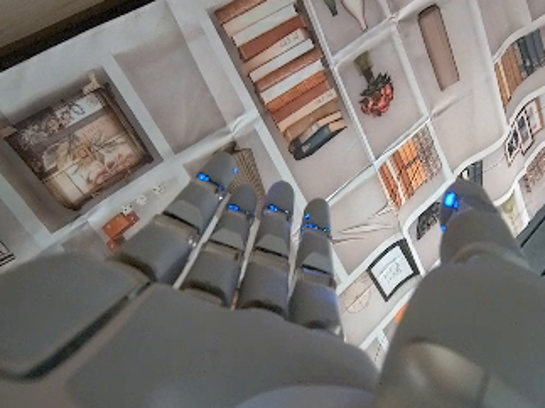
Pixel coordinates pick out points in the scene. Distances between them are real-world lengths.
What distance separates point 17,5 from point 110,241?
0.279 metres

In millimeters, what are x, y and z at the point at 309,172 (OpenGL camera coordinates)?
(73, 52, -687)

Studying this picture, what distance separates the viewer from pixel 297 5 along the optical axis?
632 millimetres

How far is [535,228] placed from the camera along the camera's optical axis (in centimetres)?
184.6

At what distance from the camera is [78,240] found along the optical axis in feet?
1.856

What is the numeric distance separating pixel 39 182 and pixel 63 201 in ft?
0.108

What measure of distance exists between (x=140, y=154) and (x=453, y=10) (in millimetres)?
677

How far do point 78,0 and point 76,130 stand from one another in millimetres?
147

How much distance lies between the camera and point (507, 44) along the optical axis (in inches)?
33.70

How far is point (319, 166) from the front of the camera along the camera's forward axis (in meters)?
0.692

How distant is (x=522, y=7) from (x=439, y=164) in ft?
1.429

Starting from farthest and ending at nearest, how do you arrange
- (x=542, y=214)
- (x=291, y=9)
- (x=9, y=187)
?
1. (x=542, y=214)
2. (x=291, y=9)
3. (x=9, y=187)

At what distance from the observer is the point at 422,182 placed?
795 mm

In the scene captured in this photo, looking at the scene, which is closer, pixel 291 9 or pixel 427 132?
pixel 291 9

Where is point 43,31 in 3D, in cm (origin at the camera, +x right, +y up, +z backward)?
(-28.4, 20.2, -54.2)

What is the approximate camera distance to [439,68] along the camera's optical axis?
0.785 m

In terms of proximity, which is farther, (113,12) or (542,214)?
(542,214)

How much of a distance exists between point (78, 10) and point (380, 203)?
0.561 metres

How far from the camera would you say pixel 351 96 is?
27.60 inches

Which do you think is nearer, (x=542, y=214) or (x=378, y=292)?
(x=378, y=292)

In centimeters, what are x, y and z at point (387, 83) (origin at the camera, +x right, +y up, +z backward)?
(23.5, 22.4, -73.5)

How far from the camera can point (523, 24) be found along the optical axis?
864 millimetres

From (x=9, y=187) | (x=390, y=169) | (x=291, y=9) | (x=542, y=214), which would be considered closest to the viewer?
(x=9, y=187)
